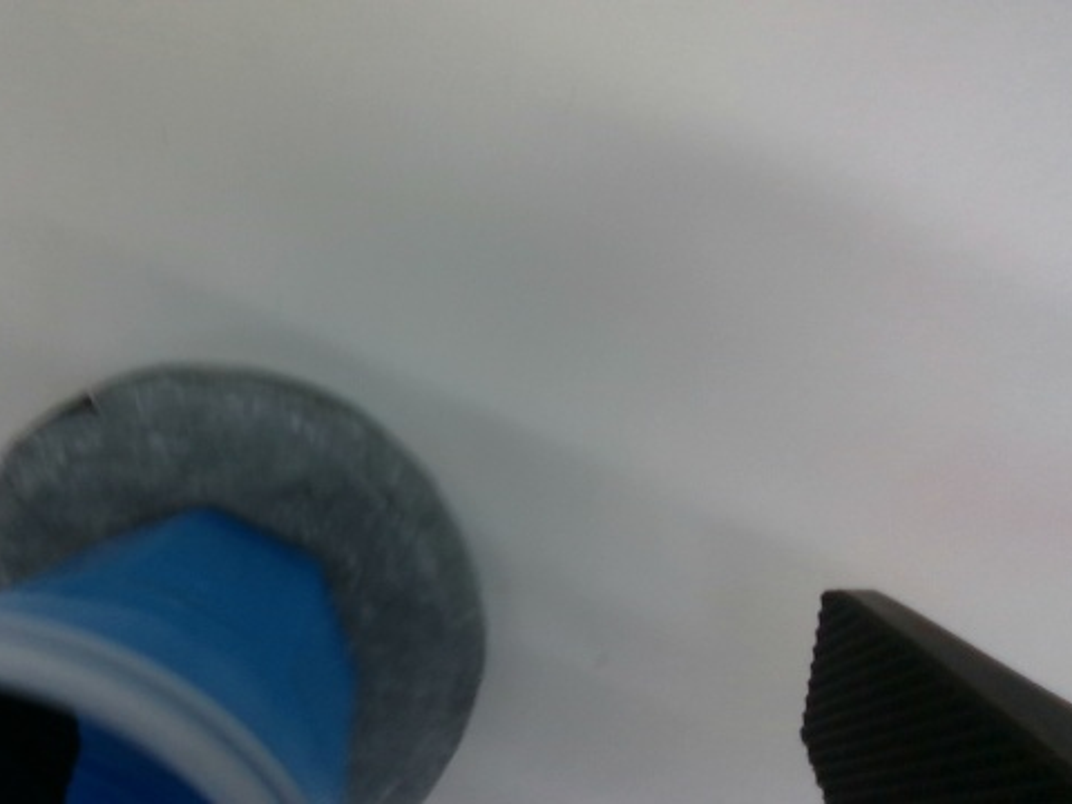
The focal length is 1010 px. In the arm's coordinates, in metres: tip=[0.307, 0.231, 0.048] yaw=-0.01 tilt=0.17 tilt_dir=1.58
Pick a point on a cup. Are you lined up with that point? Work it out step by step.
Cup: at (215, 626)
Going straight down, the gripper lands at: (442, 572)
Error right in the picture ~ -0.031 m
Error up in the picture ~ 0.001 m
Picture right, in the arm's axes = (cos(yaw), sin(yaw)) = (cos(-0.01), sin(-0.01)) = (1.000, -0.010)
Picture up, in the arm's axes = (-sin(yaw), cos(yaw)) = (0.010, 1.000)
Move = error right * picture right + error up * picture up = -0.031 * (1.000, -0.010) + 0.001 * (0.010, 1.000) = (-0.031, 0.001) m
New position = tip + move = (0.307, 0.231) + (-0.031, 0.001) = (0.276, 0.232) m
Length of the move = sqrt((-0.031)**2 + 0.001**2) = 0.031 m
Lined up (within 0.02 m)? 0.031 >= 0.02, so no
